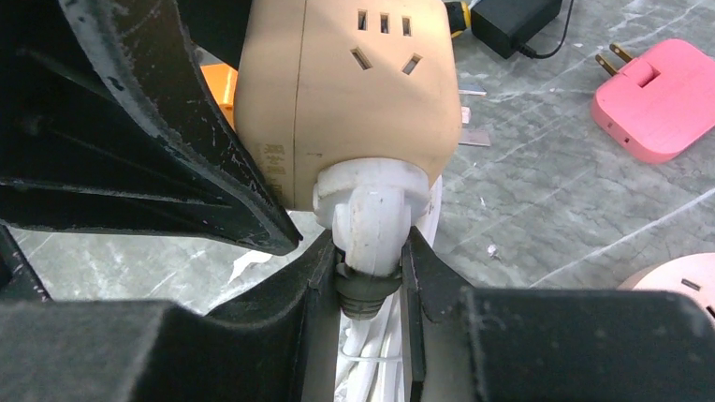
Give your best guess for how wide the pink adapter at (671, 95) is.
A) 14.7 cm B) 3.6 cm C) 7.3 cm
C)
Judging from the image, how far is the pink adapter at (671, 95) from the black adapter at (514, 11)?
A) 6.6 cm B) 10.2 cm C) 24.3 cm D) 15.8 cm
B)
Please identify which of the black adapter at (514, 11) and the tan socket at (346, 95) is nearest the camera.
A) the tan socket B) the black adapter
A)
